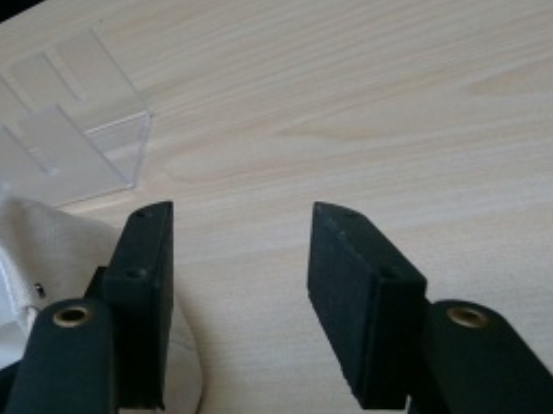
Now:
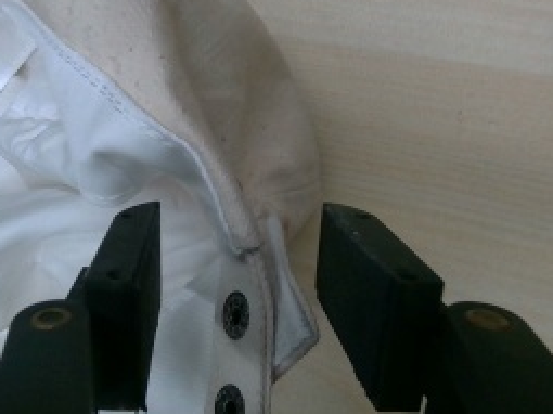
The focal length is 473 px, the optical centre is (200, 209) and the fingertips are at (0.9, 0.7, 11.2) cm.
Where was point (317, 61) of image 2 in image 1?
[196, 276]
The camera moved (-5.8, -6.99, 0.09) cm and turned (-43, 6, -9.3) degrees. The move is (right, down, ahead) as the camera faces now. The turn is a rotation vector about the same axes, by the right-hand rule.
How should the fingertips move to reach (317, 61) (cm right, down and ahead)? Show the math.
Match in image 1: (196, 276)
Lens distortion: small
Corrected for the turn = (196, 276) rotated by (43, -6, 9.3) degrees = (159, -128)
Disparity in y = -128 - 61 = -189 px
Pixels from centre = -128 - 209 = -337 px
Depth = (focal length * move down - pixels from centre * move ahead) / disparity = (473 * (-6.99) - (-337) * 0.09) / (-189) = (-3306.27 - (-30.33)) / (-189) = -3275.94 / (-189) = 17.3 cm
Right of the camera = (x - centre x) * depth / focal length = (317 - 200) * 17.3 / 473 = 4.3 cm
Down from the camera = (y - centre y) * depth / focal length = (61 - 209) * 17.3 / 473 = -5.4 cm
Offset = (right, down, depth) - fingertips = (4.3, -5.4, 17.3) - (0.9, 0.7, 11.2) = (3.4, -6.1, 6.1) cm
Between the fingers? no
